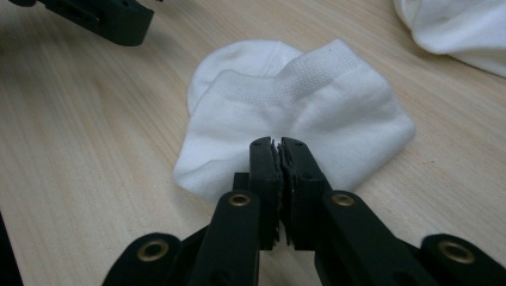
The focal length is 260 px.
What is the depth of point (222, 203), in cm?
6.6
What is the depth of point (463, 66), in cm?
13.5
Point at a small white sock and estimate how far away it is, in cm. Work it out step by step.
Position in the image: (326, 104)
Edge pixels: (178, 159), (396, 101)
Size in the image = sqrt((396 - 178)^2 + (159 - 101)^2) = 226 px
Real size ≈ 8.1 cm
Distance = focal length * real size / size in the image = 260 * 8.1 / 226 = 9.3 cm
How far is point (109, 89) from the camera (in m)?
0.149
